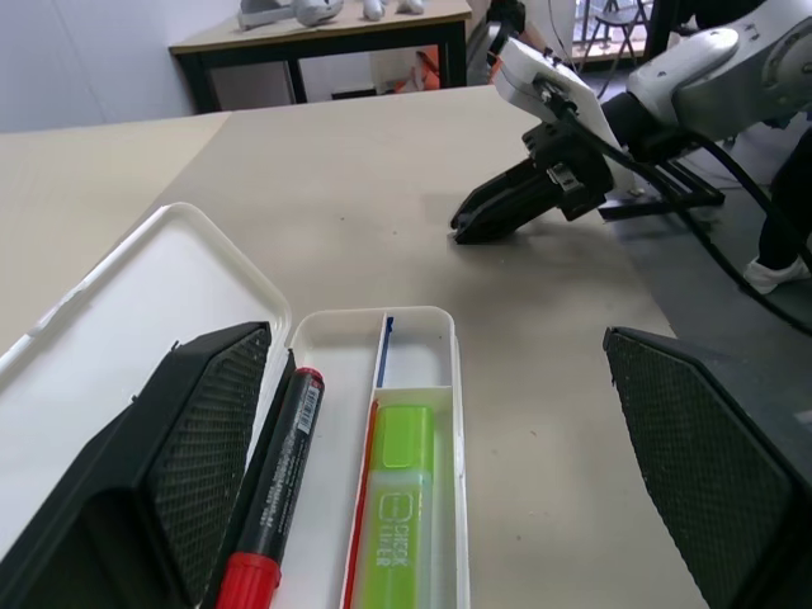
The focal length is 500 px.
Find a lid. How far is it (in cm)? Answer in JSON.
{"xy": [404, 428], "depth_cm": 22.7}
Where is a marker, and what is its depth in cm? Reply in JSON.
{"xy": [251, 577], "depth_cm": 17.4}
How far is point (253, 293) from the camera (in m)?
0.273
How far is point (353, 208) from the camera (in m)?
0.429
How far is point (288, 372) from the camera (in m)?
0.256
